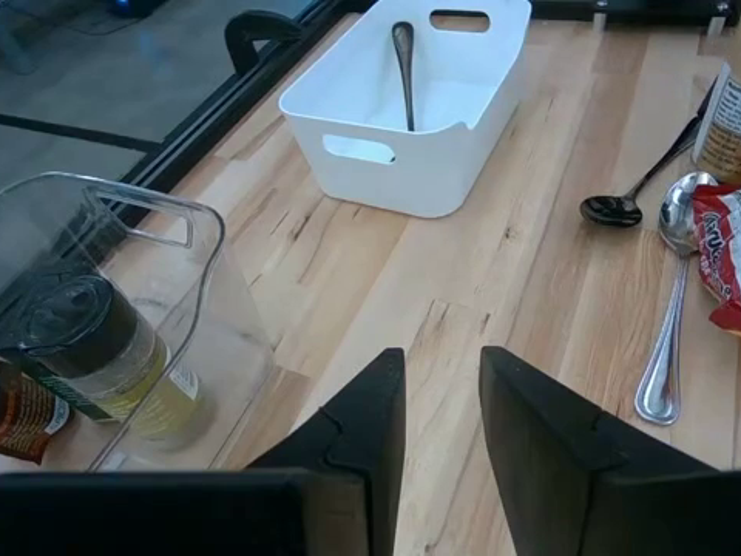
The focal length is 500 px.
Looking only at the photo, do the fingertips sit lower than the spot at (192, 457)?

No

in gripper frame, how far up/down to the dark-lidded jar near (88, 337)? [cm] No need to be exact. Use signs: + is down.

4

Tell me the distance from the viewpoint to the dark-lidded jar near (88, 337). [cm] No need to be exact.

21

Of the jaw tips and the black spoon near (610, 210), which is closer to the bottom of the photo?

The jaw tips

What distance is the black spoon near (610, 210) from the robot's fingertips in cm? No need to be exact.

27

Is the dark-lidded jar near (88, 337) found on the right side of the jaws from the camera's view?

No

